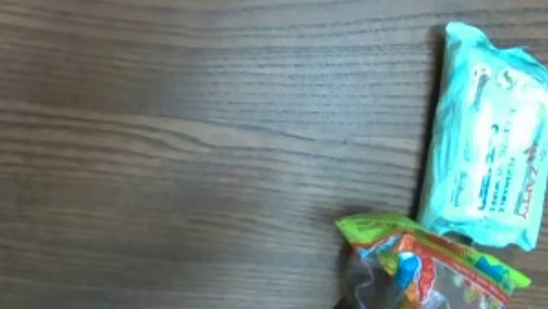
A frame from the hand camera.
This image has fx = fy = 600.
What's the 3D distance the point at column 402, row 81 to the point at column 6, row 200, in cm? Digits only.
Answer: 23.3
From this vantage point, how far off is the point at column 57, row 196, in cm? Digits only.
Answer: 33.5
Give me the range from the camera to the point at column 267, row 258. [cm] Digits only.
Answer: 35.0
Length of the straight line joining the point at column 194, row 53 and the point at column 57, row 196, in cm? Digits only.
Answer: 10.8
